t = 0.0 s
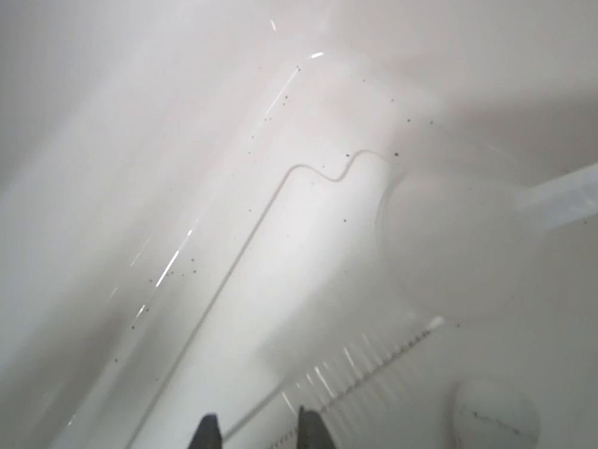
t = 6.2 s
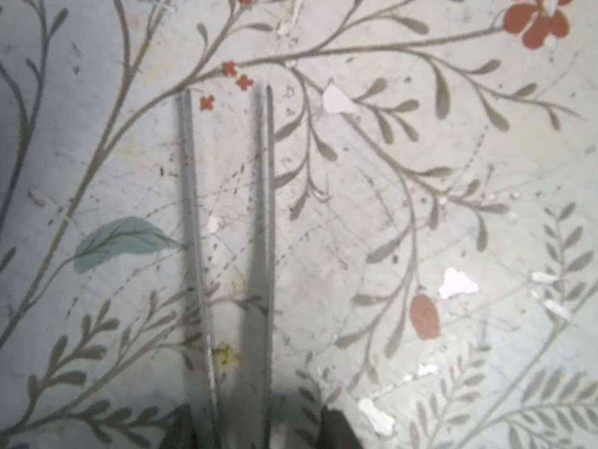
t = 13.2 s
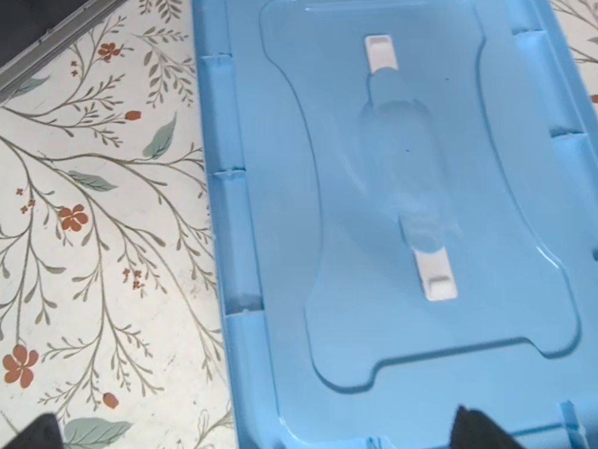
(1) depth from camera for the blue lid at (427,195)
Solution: about 243 millimetres
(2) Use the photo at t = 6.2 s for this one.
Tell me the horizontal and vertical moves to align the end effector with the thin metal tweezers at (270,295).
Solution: right by 4 millimetres, up by 24 millimetres
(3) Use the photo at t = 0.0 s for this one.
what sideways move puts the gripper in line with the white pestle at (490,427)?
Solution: right by 87 millimetres
